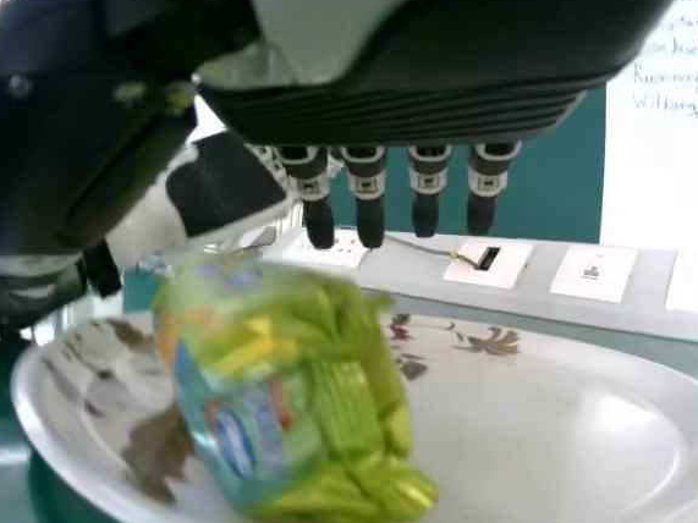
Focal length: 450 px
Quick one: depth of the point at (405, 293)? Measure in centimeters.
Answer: 65.4cm
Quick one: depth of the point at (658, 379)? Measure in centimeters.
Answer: 18.8cm
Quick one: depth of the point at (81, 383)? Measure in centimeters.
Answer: 14.8cm
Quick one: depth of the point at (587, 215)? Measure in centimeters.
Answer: 54.3cm
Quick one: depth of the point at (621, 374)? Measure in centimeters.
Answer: 21.2cm
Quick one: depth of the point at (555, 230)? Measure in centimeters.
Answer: 57.5cm
